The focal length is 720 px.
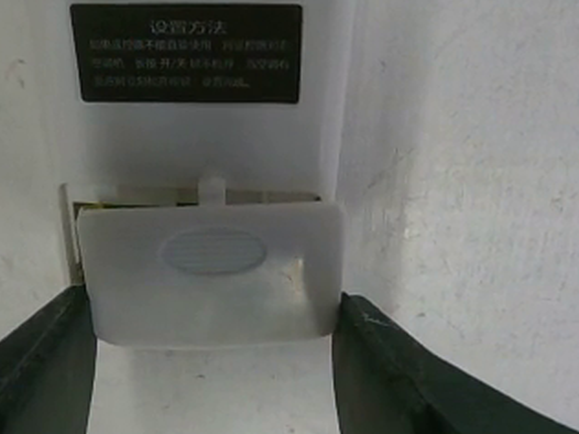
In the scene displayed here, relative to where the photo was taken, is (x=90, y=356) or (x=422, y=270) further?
(x=422, y=270)

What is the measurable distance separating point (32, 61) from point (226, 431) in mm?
110

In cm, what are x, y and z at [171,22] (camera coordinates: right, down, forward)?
(-1.9, -3.0, 11.1)

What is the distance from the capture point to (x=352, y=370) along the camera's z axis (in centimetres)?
11.8

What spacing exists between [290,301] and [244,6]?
5.5 centimetres

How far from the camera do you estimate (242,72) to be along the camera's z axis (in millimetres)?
116

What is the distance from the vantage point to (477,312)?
0.170 meters

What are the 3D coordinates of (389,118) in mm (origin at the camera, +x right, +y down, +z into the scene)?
(19, -19, 142)

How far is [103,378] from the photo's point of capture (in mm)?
182

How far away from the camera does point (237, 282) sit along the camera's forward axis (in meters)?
0.133

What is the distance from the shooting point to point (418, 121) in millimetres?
143

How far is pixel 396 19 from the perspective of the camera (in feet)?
0.431

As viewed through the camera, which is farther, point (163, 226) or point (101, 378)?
point (101, 378)

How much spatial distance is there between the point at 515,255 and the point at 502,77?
0.042 meters

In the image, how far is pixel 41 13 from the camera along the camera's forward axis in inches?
4.38

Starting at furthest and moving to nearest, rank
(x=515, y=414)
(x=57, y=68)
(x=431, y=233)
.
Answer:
1. (x=431, y=233)
2. (x=57, y=68)
3. (x=515, y=414)

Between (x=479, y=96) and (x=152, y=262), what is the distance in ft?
0.226
